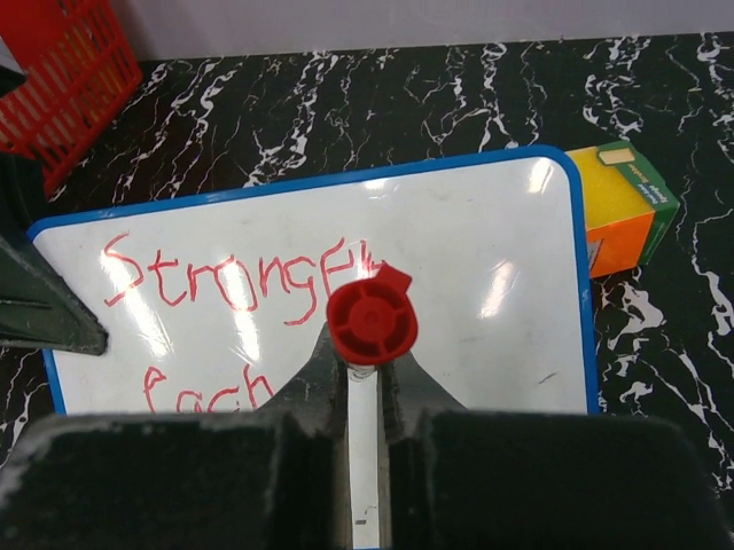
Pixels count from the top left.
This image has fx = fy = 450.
To slide the whiteboard @ <208, 287> away from the centre of the photo, which side of it should I push, right or left? -> right
To centre the whiteboard @ <208, 287> in a zoomed-in view, which direction should the image itself be dragged, right or left? -> right
